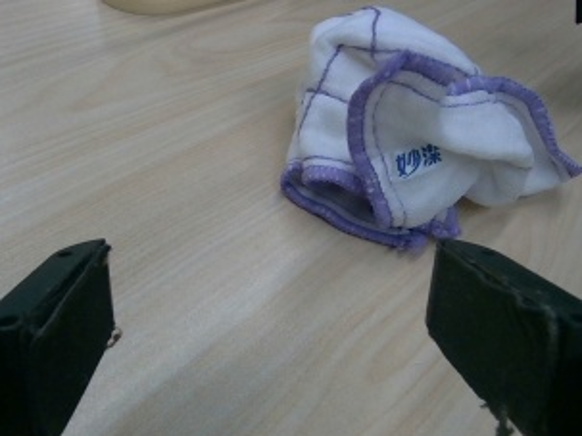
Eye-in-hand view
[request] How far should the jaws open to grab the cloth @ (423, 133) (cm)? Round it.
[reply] Maybe 11 cm.
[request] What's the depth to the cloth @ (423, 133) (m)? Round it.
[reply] The depth is 0.15 m.
